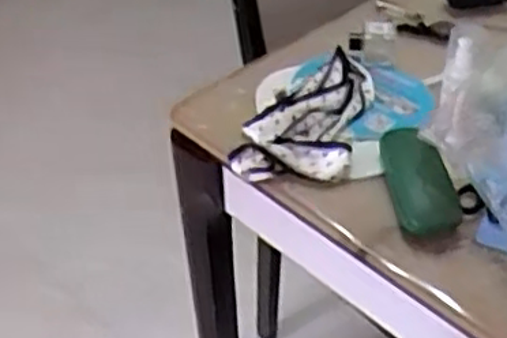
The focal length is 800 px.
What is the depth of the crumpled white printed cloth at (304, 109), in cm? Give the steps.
Opposite edges: (246, 180), (365, 68)
Real size ≈ 20.3 cm
Size in the image = sqrt((365 - 246)^2 + (180 - 68)^2) = 163 px
Distance from the camera = focal length * real size / size in the image = 800 * 20.3 / 163 = 99.6 cm
